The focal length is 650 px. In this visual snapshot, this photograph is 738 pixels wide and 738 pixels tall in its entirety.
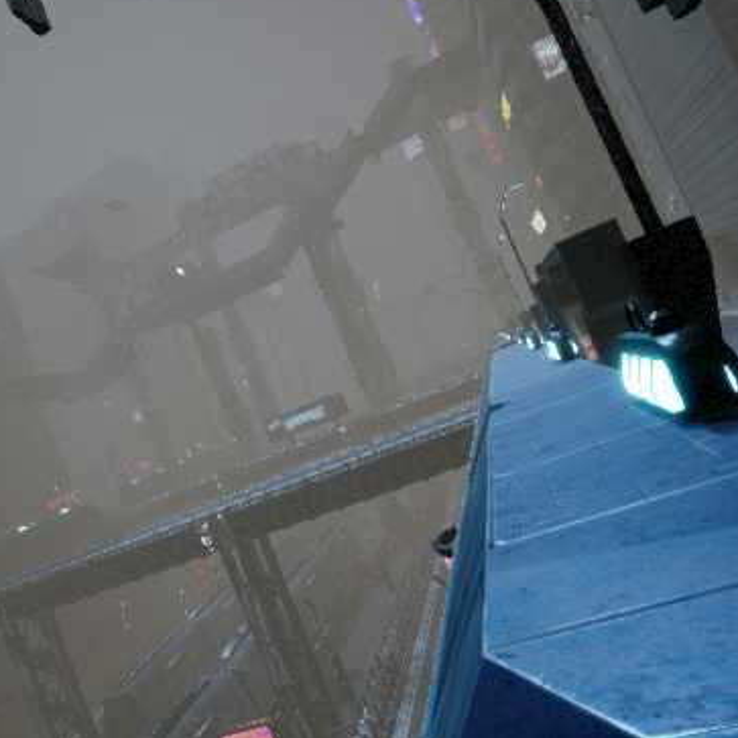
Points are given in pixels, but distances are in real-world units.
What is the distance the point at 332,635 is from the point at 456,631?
4199 centimetres

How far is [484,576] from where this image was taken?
229 centimetres

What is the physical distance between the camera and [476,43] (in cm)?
5832

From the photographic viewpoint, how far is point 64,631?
169 feet

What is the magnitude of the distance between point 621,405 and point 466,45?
61554 mm

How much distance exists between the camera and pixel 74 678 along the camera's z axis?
3417 centimetres

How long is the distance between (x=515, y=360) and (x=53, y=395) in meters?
64.2

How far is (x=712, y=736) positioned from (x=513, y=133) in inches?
3286

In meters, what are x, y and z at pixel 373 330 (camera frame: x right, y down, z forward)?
(-0.04, -4.69, 78.44)

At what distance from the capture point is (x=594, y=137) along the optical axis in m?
46.9

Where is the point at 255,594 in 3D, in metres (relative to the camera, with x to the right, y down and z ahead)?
(-5.33, 10.22, 29.23)

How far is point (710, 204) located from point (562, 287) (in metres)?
15.4

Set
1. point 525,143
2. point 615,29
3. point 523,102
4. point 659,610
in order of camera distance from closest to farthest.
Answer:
point 659,610, point 615,29, point 523,102, point 525,143

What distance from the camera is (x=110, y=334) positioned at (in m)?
66.1

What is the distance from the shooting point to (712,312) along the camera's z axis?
20.1 ft

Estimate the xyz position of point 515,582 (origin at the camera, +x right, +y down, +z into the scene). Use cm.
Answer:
(44, 66, 212)

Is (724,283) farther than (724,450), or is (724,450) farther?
(724,283)

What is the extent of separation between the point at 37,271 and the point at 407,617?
194 feet

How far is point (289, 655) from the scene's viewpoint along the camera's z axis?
3189cm

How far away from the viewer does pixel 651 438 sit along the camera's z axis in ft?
10.8

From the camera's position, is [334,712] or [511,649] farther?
[334,712]

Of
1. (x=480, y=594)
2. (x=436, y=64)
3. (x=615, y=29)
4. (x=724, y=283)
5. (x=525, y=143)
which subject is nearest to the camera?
(x=480, y=594)
